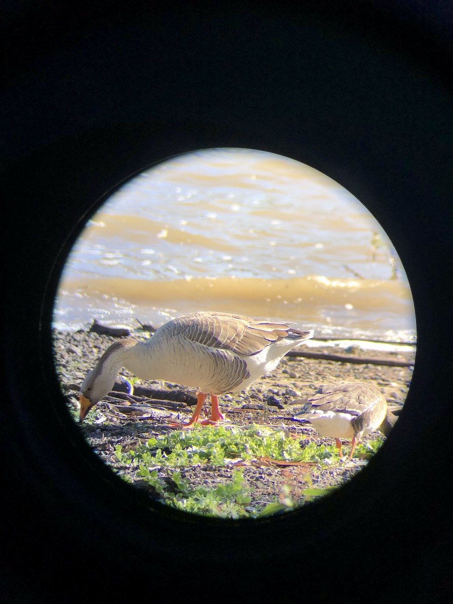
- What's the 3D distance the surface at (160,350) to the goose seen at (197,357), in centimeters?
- 12 centimeters
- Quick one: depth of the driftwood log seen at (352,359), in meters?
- 2.73 meters
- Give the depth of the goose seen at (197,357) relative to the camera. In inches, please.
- 76 inches
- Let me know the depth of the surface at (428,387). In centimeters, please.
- 109 centimeters
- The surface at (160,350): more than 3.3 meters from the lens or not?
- no
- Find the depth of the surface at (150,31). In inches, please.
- 42 inches
